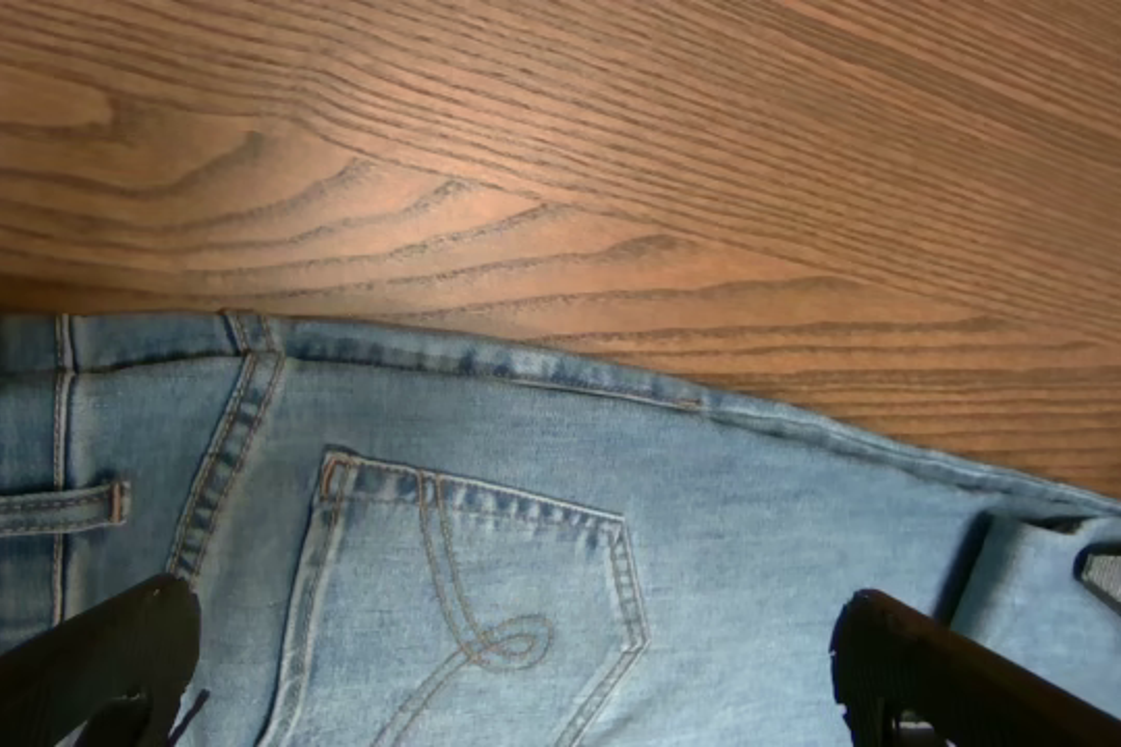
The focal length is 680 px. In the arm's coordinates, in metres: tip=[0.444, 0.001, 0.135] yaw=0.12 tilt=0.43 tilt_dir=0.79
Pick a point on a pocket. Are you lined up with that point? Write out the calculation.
Pocket: pixel (466, 635)
Where the gripper would land: (375, 398)
Gap right in the image: about 0.029 m
Gap up in the image: about -0.091 m
Image right, in the arm's axes = (cos(yaw), sin(yaw)) = (cos(0.12), sin(0.12)) = (0.993, 0.120)
Image up, in the arm's axes = (-sin(yaw), cos(yaw)) = (-0.120, 0.993)
Move = gap right * image right + gap up * image up = 0.029 * (0.993, 0.120) + (-0.091) * (-0.120, 0.993) = (0.040, -0.087) m
New position = tip + move = (0.444, 0.001) + (0.040, -0.087) = (0.484, -0.086) m
Distance to move = sqrt(0.040^2 + (-0.087)^2) = 0.096 m
Lined up (within 0.02 m)? 0.096 >= 0.02, so no
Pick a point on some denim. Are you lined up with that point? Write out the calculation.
Denim: pixel (515, 546)
Where the gripper would land: (375, 398)
Gap right in the image: about 0.050 m
Gap up in the image: about -0.059 m
Image right, in the arm's axes = (cos(yaw), sin(yaw)) = (cos(0.12), sin(0.12)) = (0.993, 0.120)
Image up, in the arm's axes = (-sin(yaw), cos(yaw)) = (-0.120, 0.993)
Move = gap right * image right + gap up * image up = 0.050 * (0.993, 0.120) + (-0.059) * (-0.120, 0.993) = (0.057, -0.053) m
New position = tip + move = (0.444, 0.001) + (0.057, -0.053) = (0.501, -0.052) m
Distance to move = sqrt(0.057^2 + (-0.053)^2) = 0.078 m
Lined up (within 0.02 m)? 0.078 >= 0.02, so no
